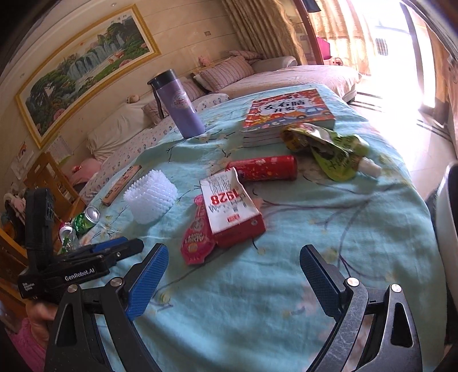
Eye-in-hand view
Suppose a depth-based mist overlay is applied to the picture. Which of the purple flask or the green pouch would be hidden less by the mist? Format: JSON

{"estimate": "the green pouch"}

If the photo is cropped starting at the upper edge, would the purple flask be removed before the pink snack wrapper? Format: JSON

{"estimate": "yes"}

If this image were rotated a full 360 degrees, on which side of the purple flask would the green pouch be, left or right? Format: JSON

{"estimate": "right"}

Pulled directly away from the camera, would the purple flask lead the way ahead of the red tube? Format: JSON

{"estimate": "yes"}

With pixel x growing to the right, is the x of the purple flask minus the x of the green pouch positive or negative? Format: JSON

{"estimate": "negative"}

